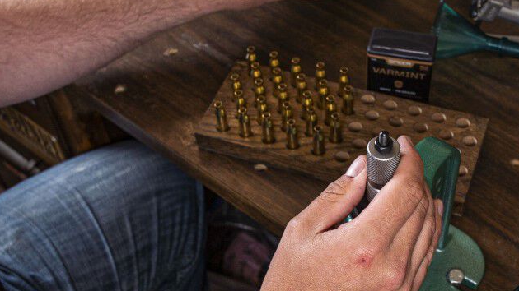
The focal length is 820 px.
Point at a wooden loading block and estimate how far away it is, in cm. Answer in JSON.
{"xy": [353, 130], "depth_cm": 70.2}
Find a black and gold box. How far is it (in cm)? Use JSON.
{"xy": [399, 62], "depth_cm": 69.7}
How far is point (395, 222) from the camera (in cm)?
53.4
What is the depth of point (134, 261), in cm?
82.9
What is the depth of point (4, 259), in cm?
77.3
